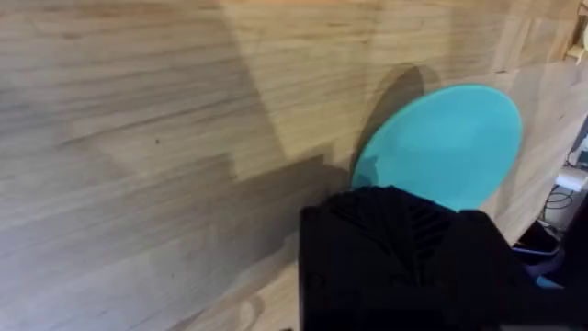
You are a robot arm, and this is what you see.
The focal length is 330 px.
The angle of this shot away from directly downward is 49 deg.
